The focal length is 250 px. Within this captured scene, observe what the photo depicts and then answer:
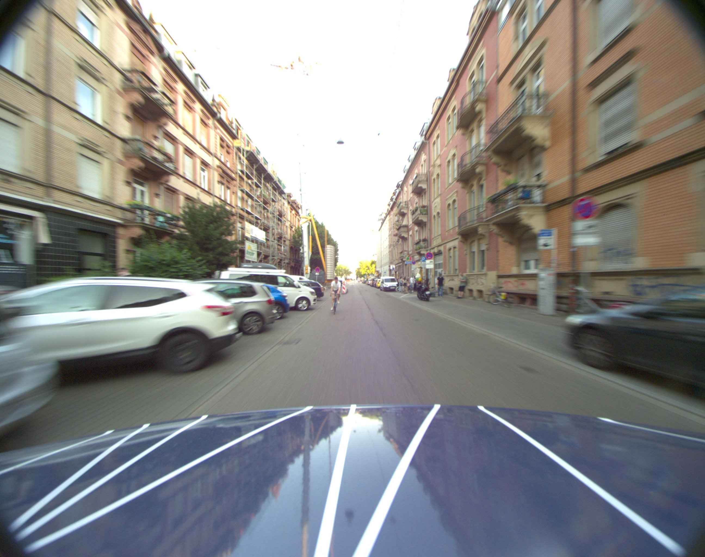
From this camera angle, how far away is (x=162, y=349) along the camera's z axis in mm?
4102

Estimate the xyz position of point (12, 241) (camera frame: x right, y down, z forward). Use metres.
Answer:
(-14.42, -1.67, 10.46)

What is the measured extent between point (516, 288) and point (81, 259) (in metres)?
20.2

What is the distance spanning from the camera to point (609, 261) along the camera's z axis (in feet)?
25.1

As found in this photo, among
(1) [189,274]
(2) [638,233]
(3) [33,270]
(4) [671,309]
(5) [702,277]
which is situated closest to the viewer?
(4) [671,309]

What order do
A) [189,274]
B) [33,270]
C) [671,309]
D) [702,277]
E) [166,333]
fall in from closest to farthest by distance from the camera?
1. [671,309]
2. [166,333]
3. [702,277]
4. [33,270]
5. [189,274]

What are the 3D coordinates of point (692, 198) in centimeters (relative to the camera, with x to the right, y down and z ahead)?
(766, -186, 559)

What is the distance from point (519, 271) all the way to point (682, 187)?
19.4 feet

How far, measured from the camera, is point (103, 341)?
357 cm

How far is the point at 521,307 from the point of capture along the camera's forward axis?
1130cm

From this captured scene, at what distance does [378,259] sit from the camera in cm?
7357

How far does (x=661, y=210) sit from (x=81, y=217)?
20316 millimetres

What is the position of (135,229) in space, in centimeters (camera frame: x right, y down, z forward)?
(-1157, -273, 1311)

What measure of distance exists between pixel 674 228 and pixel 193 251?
1831 centimetres

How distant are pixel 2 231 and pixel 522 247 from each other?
73.2ft

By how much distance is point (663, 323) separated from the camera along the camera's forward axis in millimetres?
2959

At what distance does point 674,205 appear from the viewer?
234 inches

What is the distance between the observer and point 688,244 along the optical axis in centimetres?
569

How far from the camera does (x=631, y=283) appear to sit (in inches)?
271

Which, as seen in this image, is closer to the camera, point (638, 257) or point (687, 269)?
point (687, 269)

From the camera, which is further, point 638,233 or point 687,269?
point 638,233

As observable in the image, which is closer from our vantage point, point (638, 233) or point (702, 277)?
point (702, 277)

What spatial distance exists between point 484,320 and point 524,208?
460 cm
